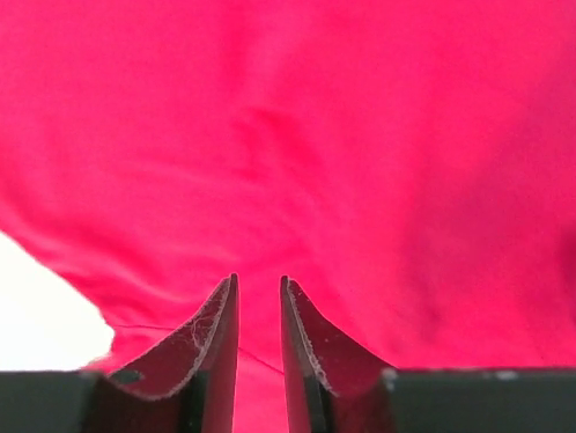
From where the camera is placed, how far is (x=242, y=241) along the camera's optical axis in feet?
0.782

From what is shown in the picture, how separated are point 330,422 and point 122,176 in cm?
21.4

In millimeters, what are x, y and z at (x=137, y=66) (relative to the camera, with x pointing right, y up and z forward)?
(-78, 77, 230)

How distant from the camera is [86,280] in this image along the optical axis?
0.876ft

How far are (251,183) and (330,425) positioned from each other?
0.576 ft

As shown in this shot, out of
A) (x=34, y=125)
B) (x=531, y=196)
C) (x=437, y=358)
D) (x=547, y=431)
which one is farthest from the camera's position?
(x=34, y=125)

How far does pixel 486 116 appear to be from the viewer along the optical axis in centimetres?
19.7

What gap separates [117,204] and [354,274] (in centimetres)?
13.7

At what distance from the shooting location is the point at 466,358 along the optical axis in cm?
22.6

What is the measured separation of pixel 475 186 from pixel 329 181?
0.066 metres

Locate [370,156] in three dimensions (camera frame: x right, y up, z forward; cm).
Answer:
(3.9, 2.8, 21.6)

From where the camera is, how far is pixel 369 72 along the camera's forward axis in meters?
0.204

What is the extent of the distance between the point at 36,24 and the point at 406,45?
191 mm

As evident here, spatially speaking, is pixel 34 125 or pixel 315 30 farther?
pixel 34 125

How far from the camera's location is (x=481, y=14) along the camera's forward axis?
19.0 centimetres

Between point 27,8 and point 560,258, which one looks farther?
point 27,8

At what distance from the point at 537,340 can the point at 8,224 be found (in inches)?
11.84

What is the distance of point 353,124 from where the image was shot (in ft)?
0.700

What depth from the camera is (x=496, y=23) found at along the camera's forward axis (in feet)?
0.621

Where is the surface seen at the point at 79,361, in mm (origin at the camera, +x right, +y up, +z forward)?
(-138, -96, 288)

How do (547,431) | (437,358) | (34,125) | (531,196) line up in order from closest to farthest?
(547,431) → (531,196) → (437,358) → (34,125)

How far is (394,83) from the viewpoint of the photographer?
0.665ft

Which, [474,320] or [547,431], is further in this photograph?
[474,320]
